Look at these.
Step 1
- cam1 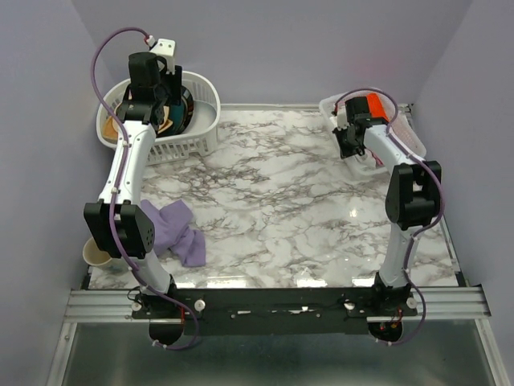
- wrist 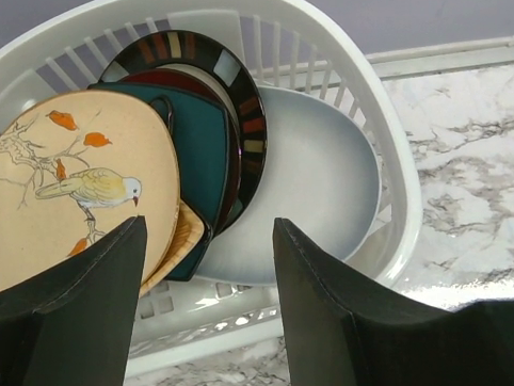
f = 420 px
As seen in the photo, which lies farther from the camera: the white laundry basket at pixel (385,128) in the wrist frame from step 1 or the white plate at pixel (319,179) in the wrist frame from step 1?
The white plate
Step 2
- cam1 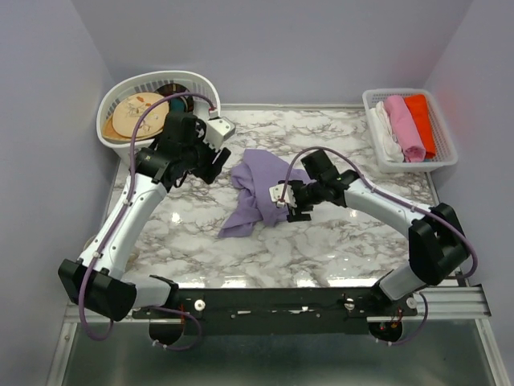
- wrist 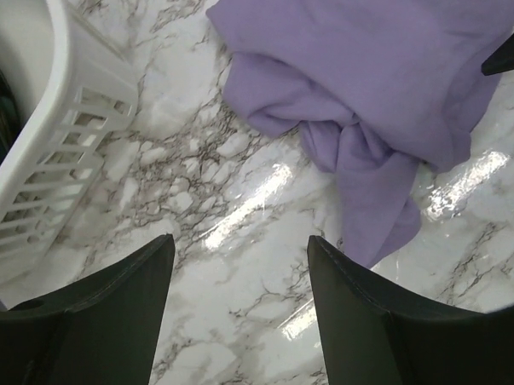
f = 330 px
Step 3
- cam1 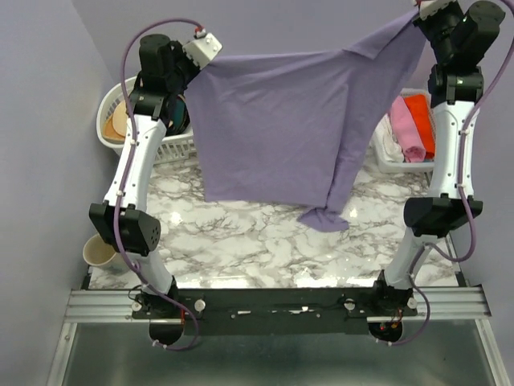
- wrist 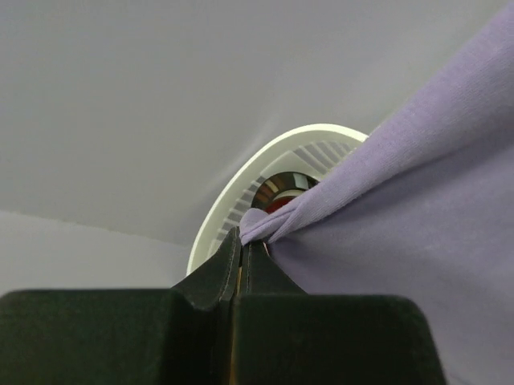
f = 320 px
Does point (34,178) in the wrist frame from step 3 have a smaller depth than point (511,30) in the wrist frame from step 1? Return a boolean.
True
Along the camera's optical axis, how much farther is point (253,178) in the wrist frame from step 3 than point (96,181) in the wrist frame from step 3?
About 9.1cm
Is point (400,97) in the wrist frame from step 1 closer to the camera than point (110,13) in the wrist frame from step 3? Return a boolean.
False
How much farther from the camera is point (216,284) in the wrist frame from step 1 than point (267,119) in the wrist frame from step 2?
8.7cm
